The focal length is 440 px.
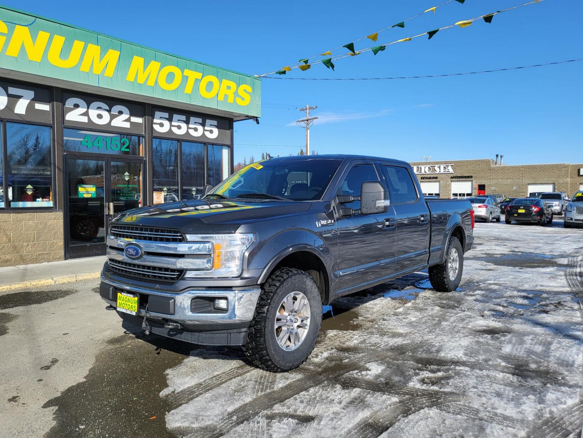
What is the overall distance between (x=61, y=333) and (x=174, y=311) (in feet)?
7.94

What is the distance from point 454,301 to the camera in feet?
21.2

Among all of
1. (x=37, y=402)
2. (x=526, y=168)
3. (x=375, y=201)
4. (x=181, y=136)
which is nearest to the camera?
(x=37, y=402)

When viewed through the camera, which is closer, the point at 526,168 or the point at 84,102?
the point at 84,102

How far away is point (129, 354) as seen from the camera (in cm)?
433

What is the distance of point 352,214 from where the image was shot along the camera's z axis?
4598 millimetres

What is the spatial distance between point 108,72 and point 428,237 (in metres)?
8.20

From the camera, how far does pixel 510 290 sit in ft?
23.6

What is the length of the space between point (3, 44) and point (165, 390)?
323 inches

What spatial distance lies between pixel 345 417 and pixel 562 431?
4.59 feet

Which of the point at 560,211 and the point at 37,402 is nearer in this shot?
the point at 37,402

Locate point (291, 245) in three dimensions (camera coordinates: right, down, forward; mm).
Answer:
(2, 229, 3842)

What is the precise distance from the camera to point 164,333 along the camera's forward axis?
3.61 meters

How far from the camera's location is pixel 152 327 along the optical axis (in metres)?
3.69

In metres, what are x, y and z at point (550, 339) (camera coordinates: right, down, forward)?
(2.74, 1.27, 4.69)

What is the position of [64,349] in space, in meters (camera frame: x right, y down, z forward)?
(-2.31, 1.33, 4.53)

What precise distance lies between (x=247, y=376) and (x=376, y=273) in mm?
2001

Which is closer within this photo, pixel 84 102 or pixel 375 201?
pixel 375 201

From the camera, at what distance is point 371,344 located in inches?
180

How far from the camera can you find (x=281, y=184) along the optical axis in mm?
4957

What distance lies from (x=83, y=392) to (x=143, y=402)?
56 cm

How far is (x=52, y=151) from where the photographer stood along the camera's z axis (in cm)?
1005

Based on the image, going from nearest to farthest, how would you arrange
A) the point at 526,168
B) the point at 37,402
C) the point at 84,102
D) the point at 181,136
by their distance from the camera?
the point at 37,402
the point at 84,102
the point at 181,136
the point at 526,168
